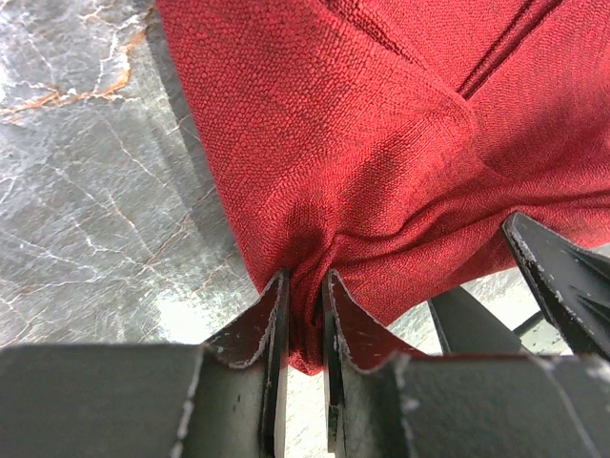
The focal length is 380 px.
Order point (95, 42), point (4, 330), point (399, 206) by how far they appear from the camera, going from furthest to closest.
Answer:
1. point (399, 206)
2. point (4, 330)
3. point (95, 42)

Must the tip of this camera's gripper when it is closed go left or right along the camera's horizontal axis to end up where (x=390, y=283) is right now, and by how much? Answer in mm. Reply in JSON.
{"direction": "right", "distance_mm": 36}

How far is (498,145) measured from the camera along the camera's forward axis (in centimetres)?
17.7

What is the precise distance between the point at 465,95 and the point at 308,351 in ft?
0.40

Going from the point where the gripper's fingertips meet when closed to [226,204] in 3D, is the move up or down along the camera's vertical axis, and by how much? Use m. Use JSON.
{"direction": "up", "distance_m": 0.027}

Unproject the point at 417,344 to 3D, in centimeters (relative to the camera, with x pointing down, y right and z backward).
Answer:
(7.6, 7.2, -24.9)

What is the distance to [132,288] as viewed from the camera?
0.12 metres

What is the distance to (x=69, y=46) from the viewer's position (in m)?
0.09

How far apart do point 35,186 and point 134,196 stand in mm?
24

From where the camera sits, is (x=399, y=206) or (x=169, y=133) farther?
(x=399, y=206)

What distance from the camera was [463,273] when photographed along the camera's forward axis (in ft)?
0.58

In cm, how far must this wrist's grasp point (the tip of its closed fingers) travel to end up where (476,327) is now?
10.4

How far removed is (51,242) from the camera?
0.10m

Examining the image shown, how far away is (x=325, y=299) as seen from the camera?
0.11 metres

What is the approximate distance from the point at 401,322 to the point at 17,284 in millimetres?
186

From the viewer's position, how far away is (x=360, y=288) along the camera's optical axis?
0.16 meters

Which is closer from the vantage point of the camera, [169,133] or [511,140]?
[169,133]

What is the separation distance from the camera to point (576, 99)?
0.19m

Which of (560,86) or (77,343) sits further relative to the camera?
(560,86)

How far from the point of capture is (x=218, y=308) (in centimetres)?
14.8

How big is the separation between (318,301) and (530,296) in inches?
9.57

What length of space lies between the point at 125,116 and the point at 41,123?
0.02 metres

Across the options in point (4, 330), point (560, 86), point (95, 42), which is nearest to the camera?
point (95, 42)

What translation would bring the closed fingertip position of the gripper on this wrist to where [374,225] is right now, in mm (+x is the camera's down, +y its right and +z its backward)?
(-20, 27, -2)

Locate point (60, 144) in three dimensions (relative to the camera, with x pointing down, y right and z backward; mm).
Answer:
(-22, -64, -95)

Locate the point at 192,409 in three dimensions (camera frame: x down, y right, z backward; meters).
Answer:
(0.017, -0.011, -0.035)
